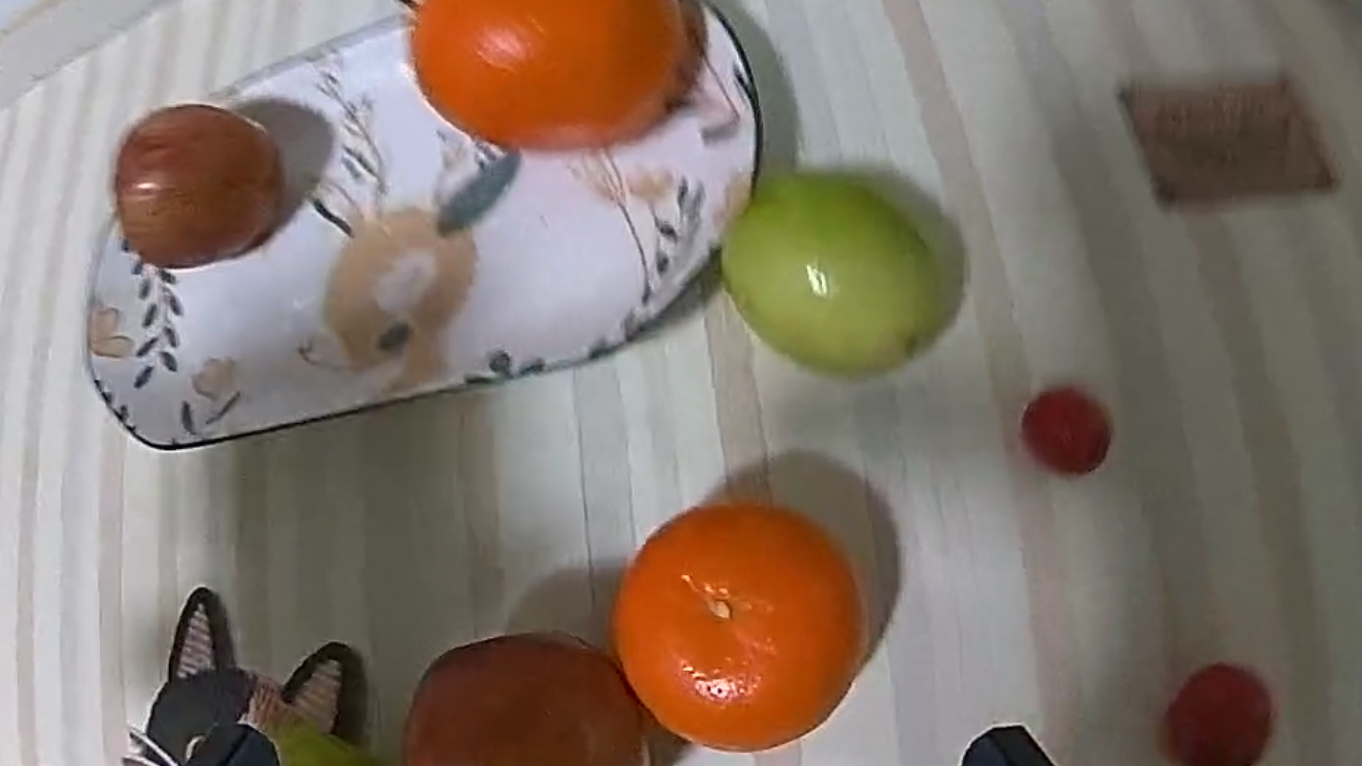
If this photo were flipped upside down, would the big orange @ (545, 40) appear below the green fruit @ (829, 272)? yes
Is the list [the big orange @ (545, 40), the green fruit @ (829, 272)] already sorted by image x from largest to smallest, with x growing rightward? no
Is it accurate to tell a viewer of this photo that the big orange @ (545, 40) sits on the left side of the green fruit @ (829, 272)? yes
